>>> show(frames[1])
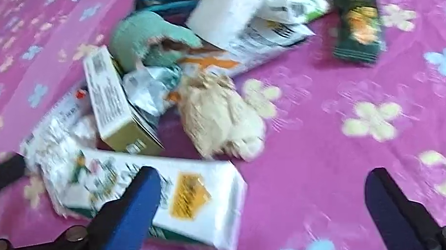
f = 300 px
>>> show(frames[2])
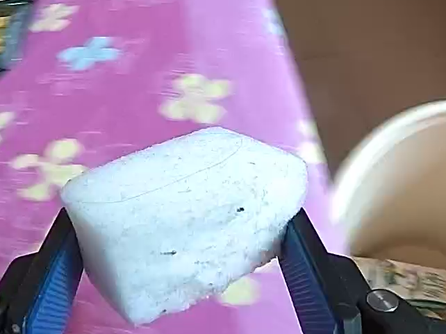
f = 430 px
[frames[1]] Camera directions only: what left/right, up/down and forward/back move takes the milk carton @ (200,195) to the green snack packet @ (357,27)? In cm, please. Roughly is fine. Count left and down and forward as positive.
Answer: [-11, -11, 8]
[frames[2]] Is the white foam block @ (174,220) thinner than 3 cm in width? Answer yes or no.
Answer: no
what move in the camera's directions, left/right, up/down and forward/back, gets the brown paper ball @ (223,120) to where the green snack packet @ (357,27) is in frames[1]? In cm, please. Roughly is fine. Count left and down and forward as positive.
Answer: [-10, -7, 5]
